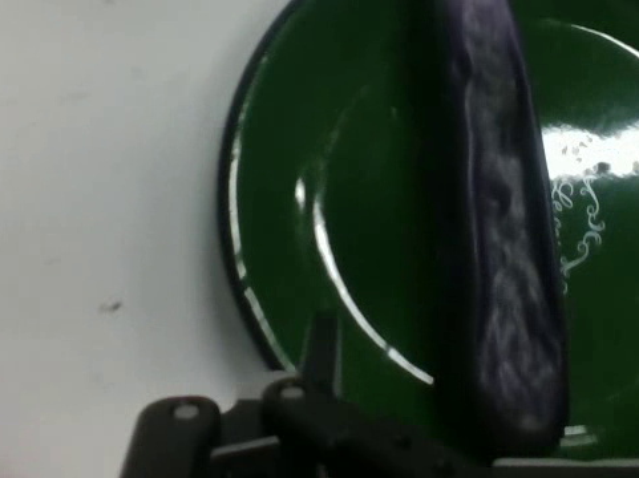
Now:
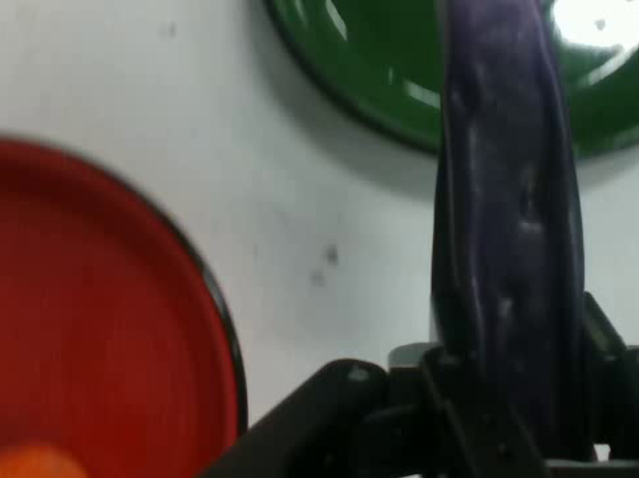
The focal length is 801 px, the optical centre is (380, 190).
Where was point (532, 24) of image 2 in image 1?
moved
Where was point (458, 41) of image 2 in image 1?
moved
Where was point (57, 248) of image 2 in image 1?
out of view
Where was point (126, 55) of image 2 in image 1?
[73, 336]
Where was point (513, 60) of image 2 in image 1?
moved
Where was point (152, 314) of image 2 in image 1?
out of view
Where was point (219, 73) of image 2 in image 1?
[188, 359]
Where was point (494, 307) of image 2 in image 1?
moved
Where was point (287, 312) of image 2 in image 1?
out of view
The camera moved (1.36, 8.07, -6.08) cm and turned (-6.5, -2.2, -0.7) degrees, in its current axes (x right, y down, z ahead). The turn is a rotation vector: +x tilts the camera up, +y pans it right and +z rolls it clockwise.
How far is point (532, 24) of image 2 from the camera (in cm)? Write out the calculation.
Same point in image 1: it moved, so can't triangulate
Depth by eye ≈ 16.4 cm
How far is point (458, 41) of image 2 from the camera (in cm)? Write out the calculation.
Same point in image 1: it moved, so can't triangulate
Depth by eye ≈ 16.5 cm
